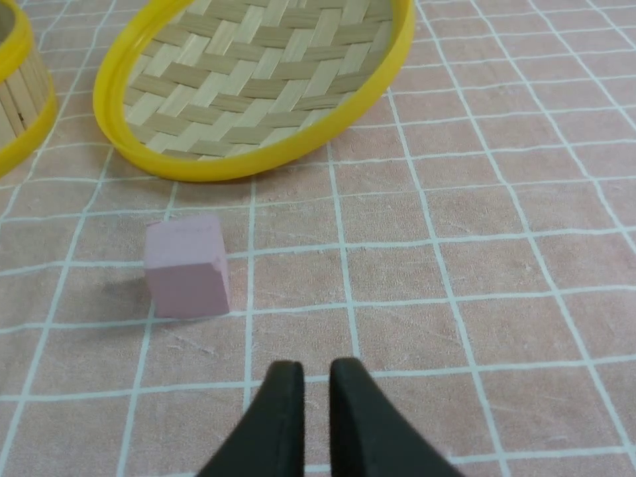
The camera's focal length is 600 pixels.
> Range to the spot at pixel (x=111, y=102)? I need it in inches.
Roughly 16.7 inches.
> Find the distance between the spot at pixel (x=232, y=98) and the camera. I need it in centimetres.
Roughly 41.6 centimetres.
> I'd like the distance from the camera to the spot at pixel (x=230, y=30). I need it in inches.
Roughly 18.0 inches.
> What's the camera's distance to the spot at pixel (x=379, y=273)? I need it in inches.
Roughly 11.9 inches.
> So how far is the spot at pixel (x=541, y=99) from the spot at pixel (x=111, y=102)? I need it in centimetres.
Roughly 29.9 centimetres.
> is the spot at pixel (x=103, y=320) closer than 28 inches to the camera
Yes.
